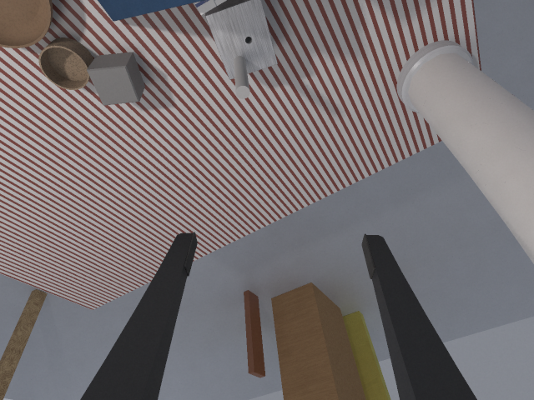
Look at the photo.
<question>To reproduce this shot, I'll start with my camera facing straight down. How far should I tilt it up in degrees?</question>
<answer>45</answer>
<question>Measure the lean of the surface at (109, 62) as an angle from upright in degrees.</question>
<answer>0</answer>
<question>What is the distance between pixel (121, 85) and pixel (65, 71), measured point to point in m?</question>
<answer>0.078</answer>
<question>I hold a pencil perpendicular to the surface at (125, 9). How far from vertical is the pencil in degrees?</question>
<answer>51</answer>
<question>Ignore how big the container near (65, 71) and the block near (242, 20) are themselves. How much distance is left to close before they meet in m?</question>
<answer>0.144</answer>
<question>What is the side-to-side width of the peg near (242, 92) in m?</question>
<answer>0.013</answer>
